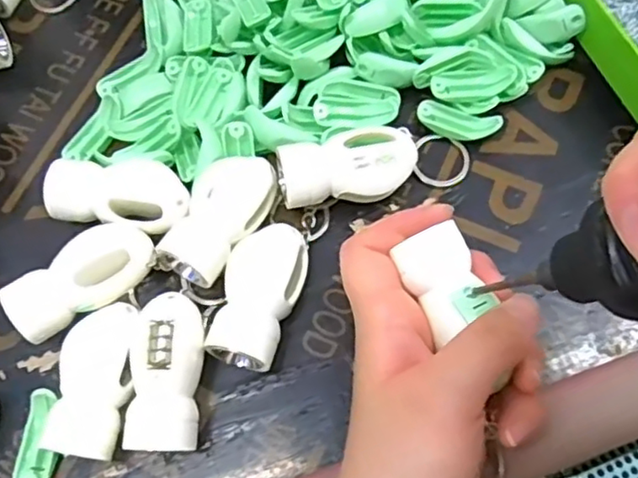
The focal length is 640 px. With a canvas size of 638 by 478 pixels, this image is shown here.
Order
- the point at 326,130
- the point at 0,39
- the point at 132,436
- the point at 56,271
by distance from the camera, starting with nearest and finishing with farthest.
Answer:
the point at 132,436
the point at 56,271
the point at 326,130
the point at 0,39

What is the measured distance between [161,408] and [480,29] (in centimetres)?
24.1

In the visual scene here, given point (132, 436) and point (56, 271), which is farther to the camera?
point (56, 271)

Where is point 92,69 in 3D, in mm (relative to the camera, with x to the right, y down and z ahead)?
(-127, -95, 362)

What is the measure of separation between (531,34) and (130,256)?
0.752 ft

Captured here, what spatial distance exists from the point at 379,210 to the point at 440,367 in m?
0.123

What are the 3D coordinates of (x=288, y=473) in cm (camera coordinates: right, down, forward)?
(-1.3, 10.1, 27.6)

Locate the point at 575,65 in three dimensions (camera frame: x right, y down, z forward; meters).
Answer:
(0.136, -0.092, 0.340)

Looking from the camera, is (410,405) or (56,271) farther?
(56,271)

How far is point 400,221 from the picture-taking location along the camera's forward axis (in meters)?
0.253

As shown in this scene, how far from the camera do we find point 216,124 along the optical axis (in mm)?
328

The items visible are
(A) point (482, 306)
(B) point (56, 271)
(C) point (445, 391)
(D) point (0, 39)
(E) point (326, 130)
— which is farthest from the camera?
(D) point (0, 39)

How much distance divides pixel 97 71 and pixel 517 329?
0.875ft

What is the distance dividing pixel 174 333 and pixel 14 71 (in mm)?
199

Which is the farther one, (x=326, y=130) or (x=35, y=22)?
(x=35, y=22)

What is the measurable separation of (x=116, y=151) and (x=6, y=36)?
107 mm

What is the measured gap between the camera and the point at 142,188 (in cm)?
30.5

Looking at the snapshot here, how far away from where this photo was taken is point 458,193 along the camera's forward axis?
32.1 cm

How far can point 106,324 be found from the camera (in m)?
0.287

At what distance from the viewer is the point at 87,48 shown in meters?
0.365

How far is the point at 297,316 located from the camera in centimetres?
30.5

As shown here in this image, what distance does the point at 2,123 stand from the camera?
350mm

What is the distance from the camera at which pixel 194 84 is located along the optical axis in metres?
0.336
